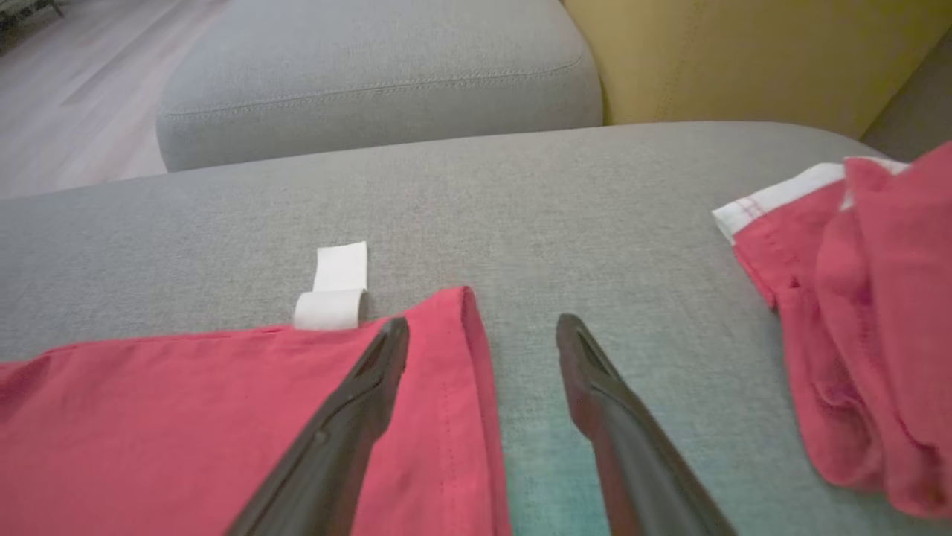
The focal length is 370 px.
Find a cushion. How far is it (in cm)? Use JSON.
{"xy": [312, 75], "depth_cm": 39.7}
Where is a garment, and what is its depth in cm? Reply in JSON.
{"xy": [153, 423], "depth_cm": 13.4}
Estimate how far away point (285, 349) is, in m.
0.147
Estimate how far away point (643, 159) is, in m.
0.238
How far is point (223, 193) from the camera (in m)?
0.238
